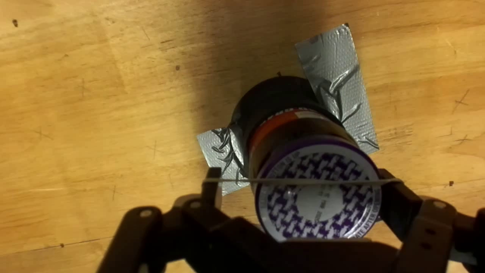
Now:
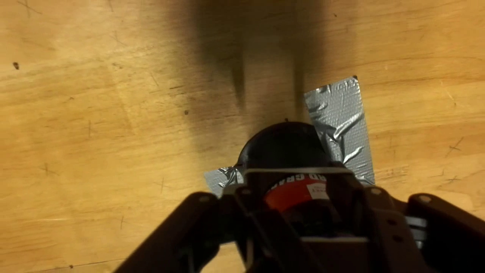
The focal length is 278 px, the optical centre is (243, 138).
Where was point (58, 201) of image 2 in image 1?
[52, 168]
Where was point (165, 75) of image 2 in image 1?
[156, 29]
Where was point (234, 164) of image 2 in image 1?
[228, 124]
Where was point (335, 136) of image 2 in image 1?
[330, 91]
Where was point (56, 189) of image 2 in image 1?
[50, 155]
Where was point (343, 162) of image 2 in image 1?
[341, 120]
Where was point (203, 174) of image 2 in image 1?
[196, 136]
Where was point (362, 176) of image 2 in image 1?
[363, 137]
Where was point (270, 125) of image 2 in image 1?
[262, 80]
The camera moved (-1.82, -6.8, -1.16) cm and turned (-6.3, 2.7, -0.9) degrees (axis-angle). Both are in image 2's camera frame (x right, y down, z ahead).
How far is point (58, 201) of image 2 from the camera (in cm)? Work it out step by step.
Same point in image 1: (52, 168)
Lens distortion: small
Corrected for the turn = (52, 168) rotated by (6.3, -2.7, 0.9) degrees = (33, 135)
Disparity in y = 135 − 201 = -66 px
Pixels from centre = 135 − 138 = -3 px
Depth = (focal length × move down − pixels from centre × move ahead) ÷ disparity = (278 × (-6.8) − (-3) × (-1.16)) ÷ (-66) = (-1890.4 − 3.48) ÷ (-66) = -1893.88 ÷ (-66) = 28.7 cm
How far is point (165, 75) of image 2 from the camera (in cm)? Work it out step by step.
Same point in image 1: (156, 29)
Lens distortion: small
Corrected for the turn = (156, 29) rotated by (6.3, -2.7, 0.9) degrees = (138, -12)
Disparity in y = -12 − 75 = -87 px
Pixels from centre = -12 − 138 = -150 px
Depth = (focal length × move down − pixels from centre × move ahead) ÷ disparity = (278 × (-6.8) − (-150) × (-1.16)) ÷ (-87) = (-1890.4 − 174) ÷ (-87) = -2064.4 ÷ (-87) = 23.7 cm
